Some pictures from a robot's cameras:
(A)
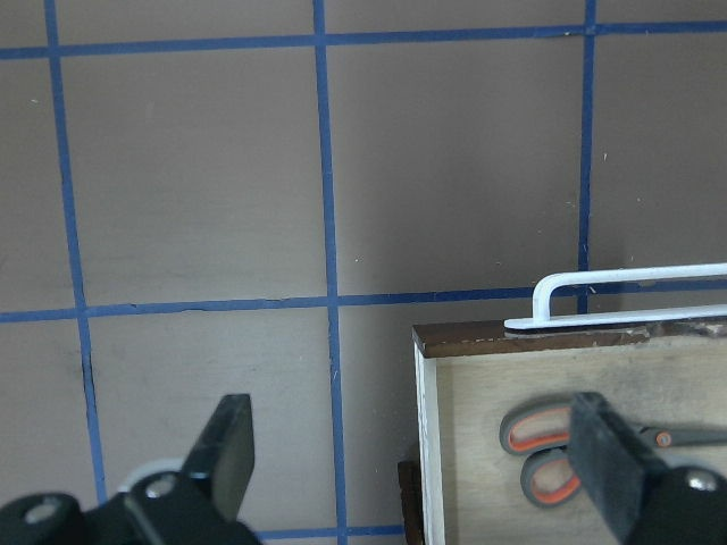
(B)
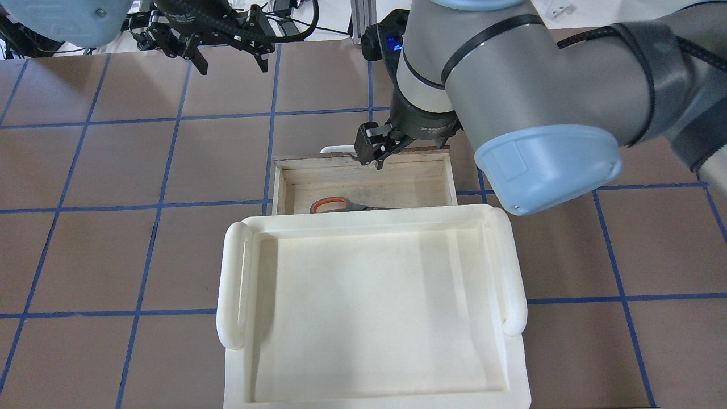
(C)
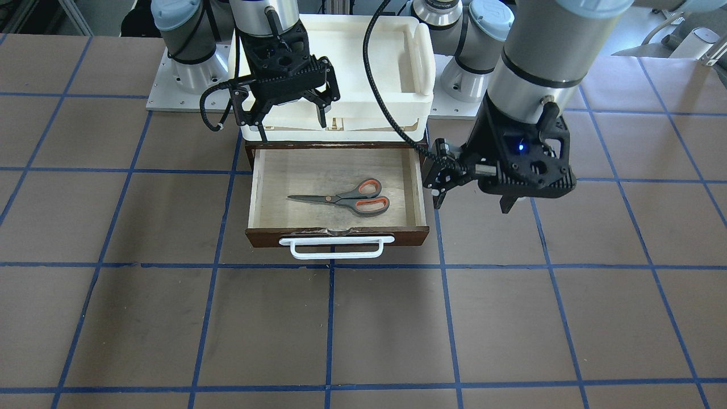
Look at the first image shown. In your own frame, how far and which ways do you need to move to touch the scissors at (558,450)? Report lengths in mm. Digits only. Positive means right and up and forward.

120, -138, 209

